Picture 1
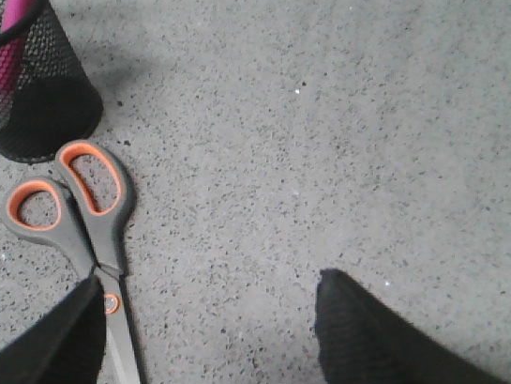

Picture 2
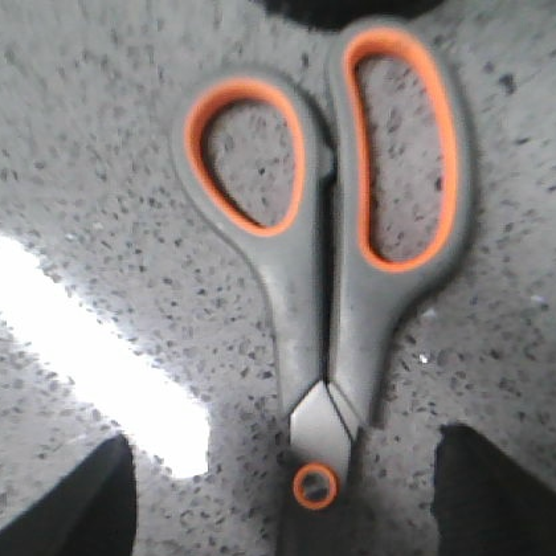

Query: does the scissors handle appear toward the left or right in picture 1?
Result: Left.
